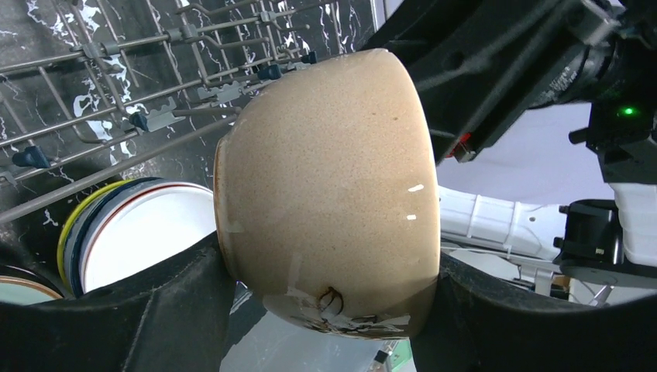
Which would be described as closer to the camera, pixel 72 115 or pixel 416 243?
pixel 416 243

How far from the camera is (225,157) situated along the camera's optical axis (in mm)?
104

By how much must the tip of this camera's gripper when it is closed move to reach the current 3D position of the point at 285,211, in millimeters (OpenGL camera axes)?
(-8, 12, 57)

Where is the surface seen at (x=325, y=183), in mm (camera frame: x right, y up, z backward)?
(1, 2, -90)

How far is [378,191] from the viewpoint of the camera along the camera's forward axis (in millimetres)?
87

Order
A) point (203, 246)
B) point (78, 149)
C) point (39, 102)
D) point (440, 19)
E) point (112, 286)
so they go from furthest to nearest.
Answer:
point (78, 149), point (39, 102), point (440, 19), point (203, 246), point (112, 286)

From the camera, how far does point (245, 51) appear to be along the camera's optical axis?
0.412 m

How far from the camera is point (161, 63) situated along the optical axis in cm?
33.3

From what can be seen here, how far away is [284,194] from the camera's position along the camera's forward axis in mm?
92

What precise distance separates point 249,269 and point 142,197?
0.525 ft

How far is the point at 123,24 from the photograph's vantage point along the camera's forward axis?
0.302m

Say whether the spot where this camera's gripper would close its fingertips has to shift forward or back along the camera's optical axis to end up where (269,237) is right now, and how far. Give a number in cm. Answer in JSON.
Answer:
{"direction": "back", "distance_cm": 5.5}

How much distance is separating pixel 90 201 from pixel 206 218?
87 millimetres

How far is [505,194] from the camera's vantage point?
0.735 meters

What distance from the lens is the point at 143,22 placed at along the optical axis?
0.316 metres

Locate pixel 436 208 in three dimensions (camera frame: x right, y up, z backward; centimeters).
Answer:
(3.0, -0.5, -8.9)

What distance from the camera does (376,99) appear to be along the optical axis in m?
0.093

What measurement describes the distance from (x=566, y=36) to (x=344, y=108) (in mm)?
104

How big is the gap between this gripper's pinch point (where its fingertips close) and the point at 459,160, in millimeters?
95

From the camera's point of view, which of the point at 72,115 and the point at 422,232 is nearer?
the point at 422,232

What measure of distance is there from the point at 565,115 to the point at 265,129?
683 millimetres

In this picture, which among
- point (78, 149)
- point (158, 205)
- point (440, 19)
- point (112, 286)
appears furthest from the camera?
point (78, 149)

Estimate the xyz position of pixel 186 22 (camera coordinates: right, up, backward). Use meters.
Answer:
(-0.142, 0.173, -0.346)

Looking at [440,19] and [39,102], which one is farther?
[39,102]

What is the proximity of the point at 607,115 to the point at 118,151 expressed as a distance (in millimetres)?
387

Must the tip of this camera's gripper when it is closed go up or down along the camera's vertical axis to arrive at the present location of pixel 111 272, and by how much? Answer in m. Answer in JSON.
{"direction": "down", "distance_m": 0.036}

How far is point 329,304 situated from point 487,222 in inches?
16.38
